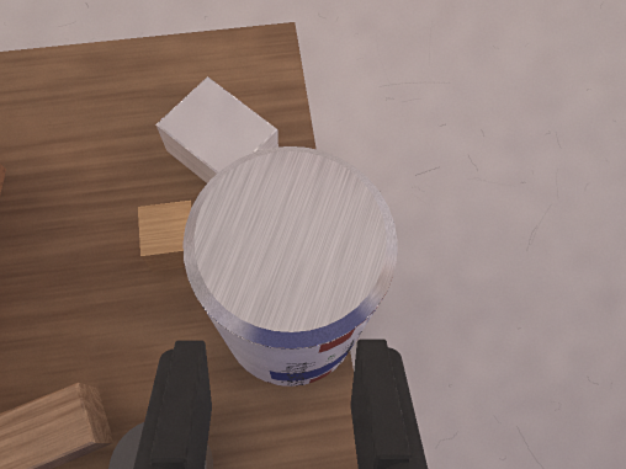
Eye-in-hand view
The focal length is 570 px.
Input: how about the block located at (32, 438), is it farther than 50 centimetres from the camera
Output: No.
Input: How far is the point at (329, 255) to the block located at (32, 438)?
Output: A straight line from the point at (329, 255) to the block located at (32, 438) would be 16.0 centimetres long.
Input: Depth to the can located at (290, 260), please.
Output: The can located at (290, 260) has a depth from the camera of 16.9 centimetres.
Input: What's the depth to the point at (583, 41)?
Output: The image puts the point at (583, 41) at a depth of 35.4 centimetres.
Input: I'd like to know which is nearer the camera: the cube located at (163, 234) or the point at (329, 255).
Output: Checking the cube located at (163, 234) against the point at (329, 255), the one with less depth is the point at (329, 255).
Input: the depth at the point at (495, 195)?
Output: Along the camera's viewing axis, the point at (495, 195) is 31.6 centimetres out.
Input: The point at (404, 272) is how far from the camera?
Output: From the look of it, the point at (404, 272) is 29.8 centimetres from the camera.
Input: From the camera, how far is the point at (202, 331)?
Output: The distance between the camera and the point at (202, 331) comes out to 28.3 centimetres.
